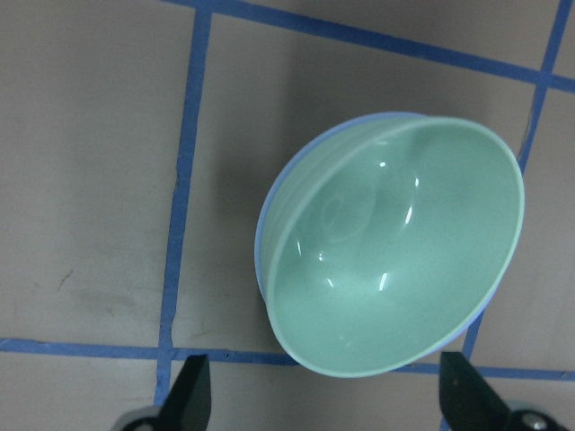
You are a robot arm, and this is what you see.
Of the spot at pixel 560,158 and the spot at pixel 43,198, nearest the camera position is the spot at pixel 43,198.
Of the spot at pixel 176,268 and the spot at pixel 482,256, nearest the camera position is the spot at pixel 482,256.
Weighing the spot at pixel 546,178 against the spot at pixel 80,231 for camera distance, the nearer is the spot at pixel 80,231.
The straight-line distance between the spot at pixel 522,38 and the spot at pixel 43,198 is 13.8 inches.
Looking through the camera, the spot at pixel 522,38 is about 11.8 inches away.
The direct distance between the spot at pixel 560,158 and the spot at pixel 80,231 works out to 14.4 inches.
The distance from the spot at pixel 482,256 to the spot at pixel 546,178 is 4.9 inches.
